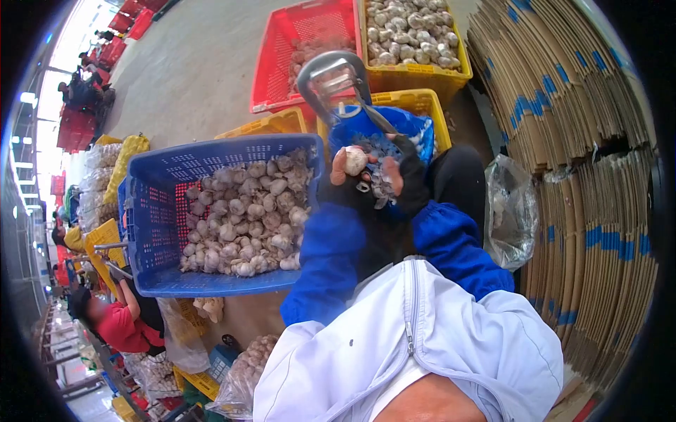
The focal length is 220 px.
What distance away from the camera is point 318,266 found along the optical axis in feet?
1.239

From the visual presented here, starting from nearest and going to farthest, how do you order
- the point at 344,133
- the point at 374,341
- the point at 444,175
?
the point at 374,341
the point at 444,175
the point at 344,133

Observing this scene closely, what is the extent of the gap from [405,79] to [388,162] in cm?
57.1

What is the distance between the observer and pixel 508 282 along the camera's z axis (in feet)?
0.892

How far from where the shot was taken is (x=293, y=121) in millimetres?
695

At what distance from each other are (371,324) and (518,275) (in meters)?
0.832

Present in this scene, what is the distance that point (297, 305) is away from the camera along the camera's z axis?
0.341m

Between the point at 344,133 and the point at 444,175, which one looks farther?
the point at 344,133

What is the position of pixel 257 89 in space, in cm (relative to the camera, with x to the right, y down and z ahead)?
(-29.9, -46.4, 70.7)

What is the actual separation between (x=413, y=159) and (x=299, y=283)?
30.2 cm

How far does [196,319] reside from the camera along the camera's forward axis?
1.109m

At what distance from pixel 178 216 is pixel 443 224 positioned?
0.862 metres

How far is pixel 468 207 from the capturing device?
391 mm

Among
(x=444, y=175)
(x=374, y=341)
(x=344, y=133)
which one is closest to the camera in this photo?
(x=374, y=341)

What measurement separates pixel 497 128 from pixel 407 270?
0.785m

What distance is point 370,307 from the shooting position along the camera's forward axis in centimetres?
24.8

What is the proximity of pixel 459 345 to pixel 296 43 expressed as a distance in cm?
131.4

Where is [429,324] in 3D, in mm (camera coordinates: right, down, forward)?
(112, 136, 211)

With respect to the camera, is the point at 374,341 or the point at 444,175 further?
the point at 444,175

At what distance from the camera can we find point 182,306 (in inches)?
41.37

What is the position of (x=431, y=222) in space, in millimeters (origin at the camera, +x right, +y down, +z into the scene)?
(165, 23, 342)

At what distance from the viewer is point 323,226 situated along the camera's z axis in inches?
14.88
